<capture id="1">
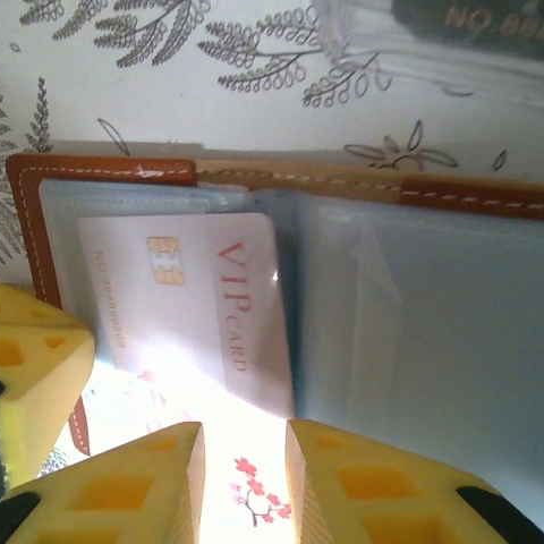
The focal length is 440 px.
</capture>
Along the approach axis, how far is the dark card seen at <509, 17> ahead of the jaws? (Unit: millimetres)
8mm
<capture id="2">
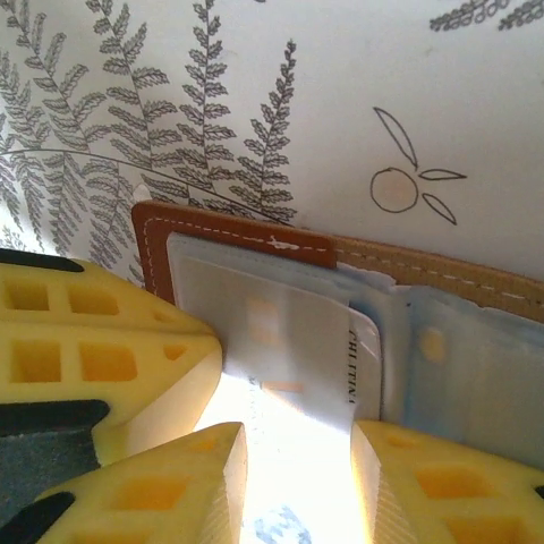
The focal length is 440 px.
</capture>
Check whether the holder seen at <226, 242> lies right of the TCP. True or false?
False
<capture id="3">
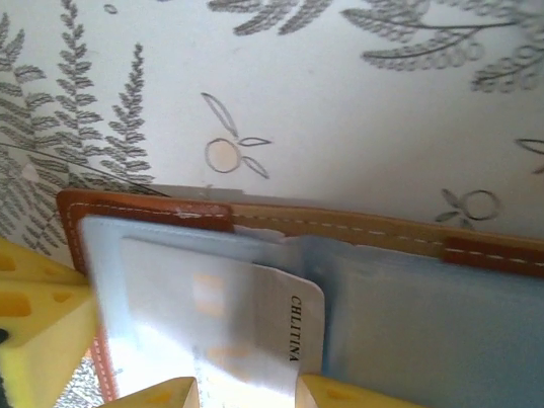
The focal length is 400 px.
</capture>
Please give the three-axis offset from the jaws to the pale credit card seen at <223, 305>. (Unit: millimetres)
Left by 6mm, up by 17mm, forward by 11mm
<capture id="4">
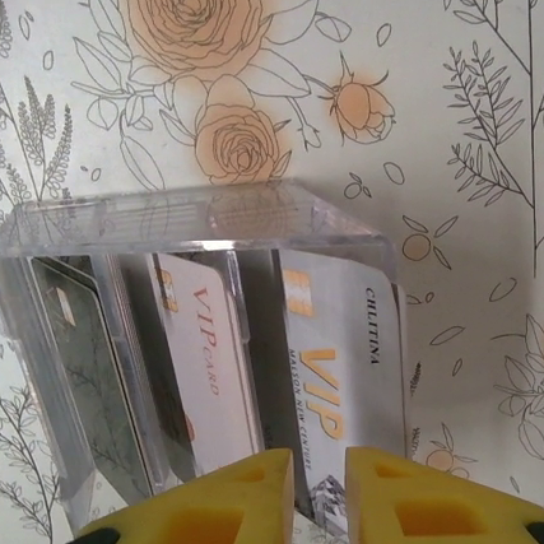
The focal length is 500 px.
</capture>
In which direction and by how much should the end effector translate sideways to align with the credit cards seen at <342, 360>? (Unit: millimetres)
Right by 6mm
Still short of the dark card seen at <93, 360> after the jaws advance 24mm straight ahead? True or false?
True
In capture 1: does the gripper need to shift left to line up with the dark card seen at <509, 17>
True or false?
False
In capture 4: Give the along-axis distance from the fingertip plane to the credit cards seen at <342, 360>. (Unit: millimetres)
26mm
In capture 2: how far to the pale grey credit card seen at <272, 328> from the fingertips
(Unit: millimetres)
25mm
